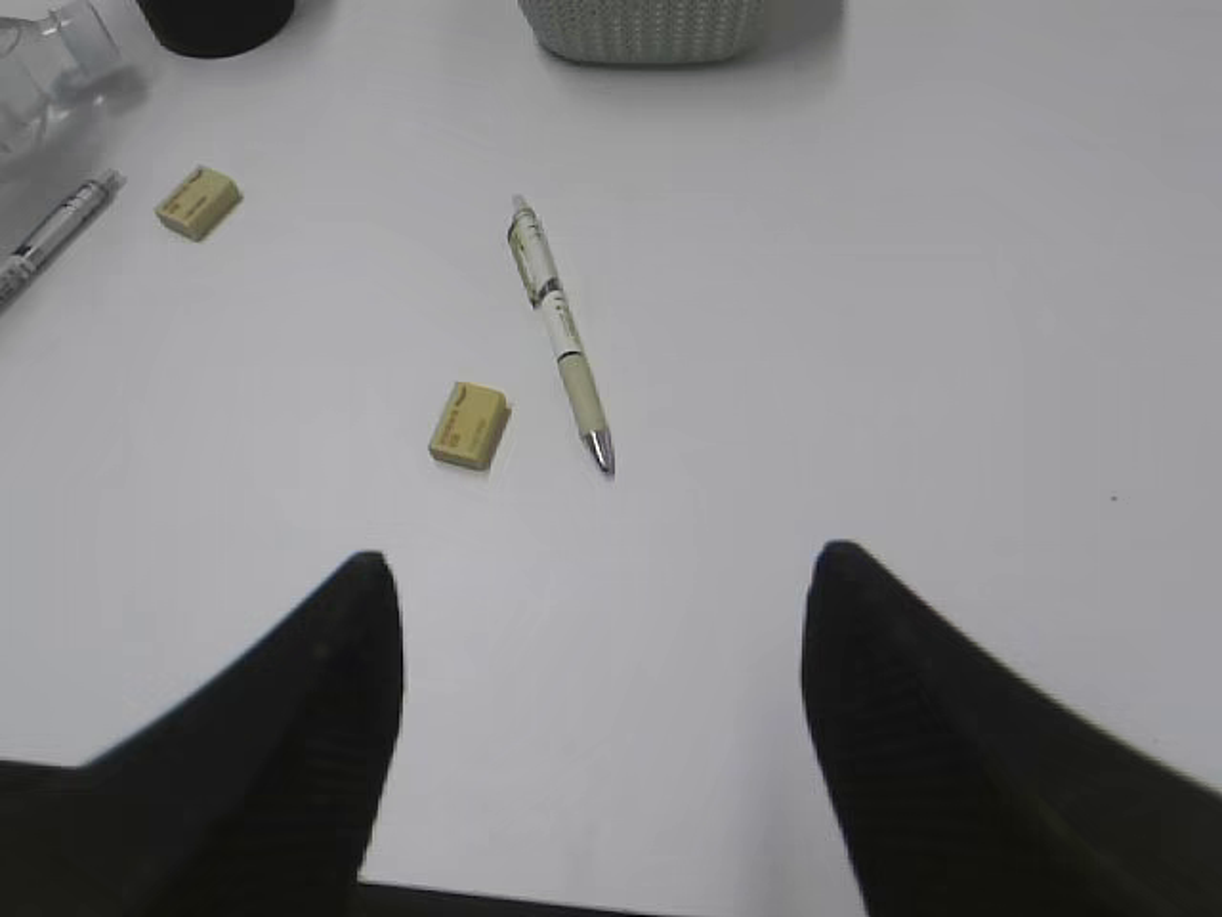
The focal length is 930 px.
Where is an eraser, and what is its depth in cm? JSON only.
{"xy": [464, 440], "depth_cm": 36.8}
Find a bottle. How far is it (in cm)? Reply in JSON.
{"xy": [58, 56], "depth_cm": 49.5}
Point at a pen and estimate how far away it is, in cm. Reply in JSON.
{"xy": [531, 253], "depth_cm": 41.6}
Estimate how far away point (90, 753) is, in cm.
32.6
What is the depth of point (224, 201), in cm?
43.8
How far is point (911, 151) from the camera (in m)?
0.450
